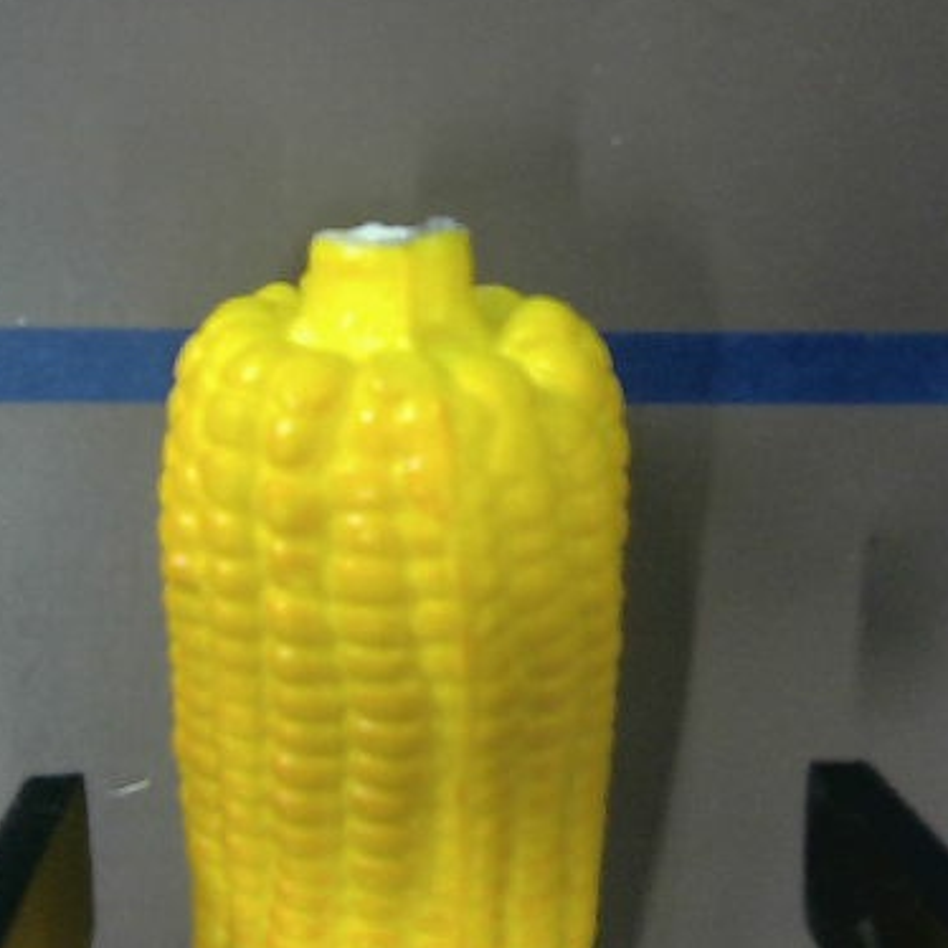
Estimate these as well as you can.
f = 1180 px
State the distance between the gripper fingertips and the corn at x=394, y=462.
7.2 centimetres
